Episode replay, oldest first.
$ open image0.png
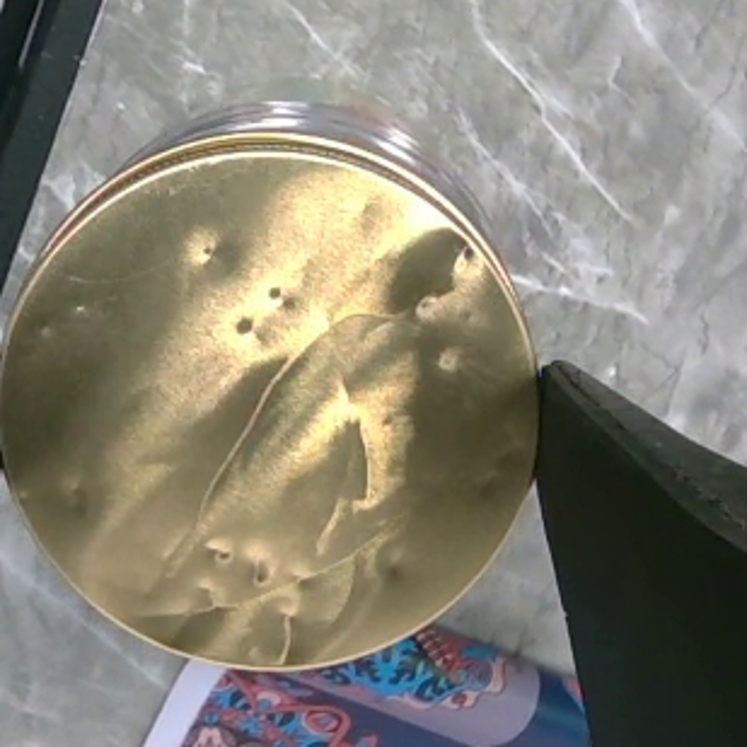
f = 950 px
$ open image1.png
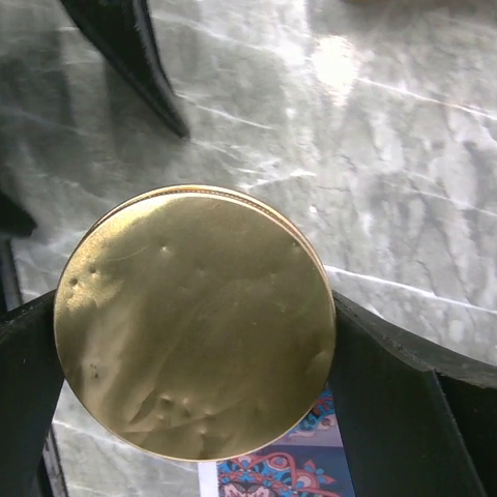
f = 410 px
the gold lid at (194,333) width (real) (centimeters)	8
